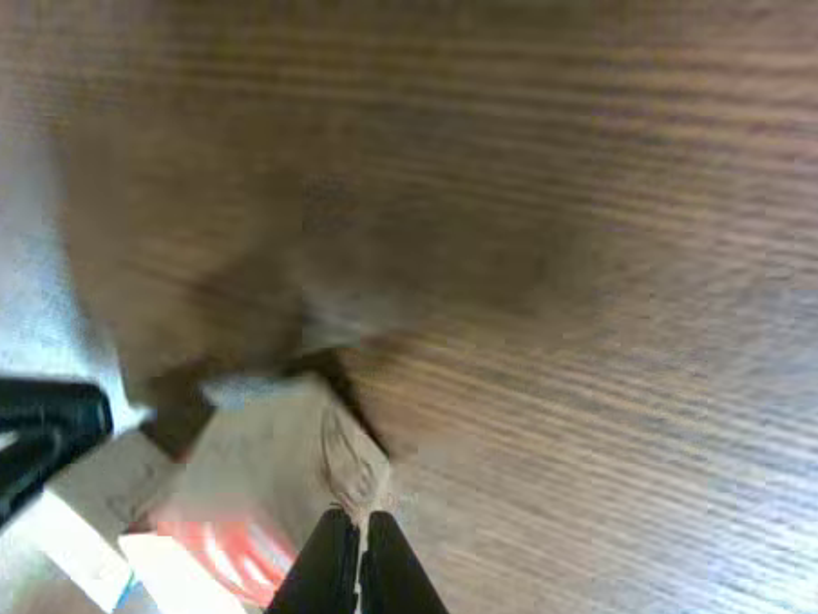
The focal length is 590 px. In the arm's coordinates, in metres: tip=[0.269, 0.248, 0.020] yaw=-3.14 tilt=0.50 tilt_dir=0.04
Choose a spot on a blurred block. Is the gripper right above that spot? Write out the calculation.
Blurred block: at (261, 480)
Spot straight below the gripper: (425, 441)
Error right in the picture ≈ -0.019 m
Error up in the picture ≈ 0.003 m
Picture right, in the arm's axes = (cos(yaw), sin(yaw)) = (cos(-3.14), sin(-3.14)) = (-1.000, -0.002)
Picture up, in the arm's axes = (-sin(yaw), cos(yaw)) = (0.002, -1.000)
Move = error right * picture right + error up * picture up = -0.019 * (-1.000, -0.002) + 0.003 * (0.002, -1.000) = (0.019, -0.003) m
Target = tip + move = (0.269, 0.248) + (0.019, -0.003) = (0.288, 0.245) m
Distance to move = sqrt(0.019^2 + (-0.003)^2) = 0.019 m
Lined up (within 0.02 m)? 0.019 < 0.02, so yes
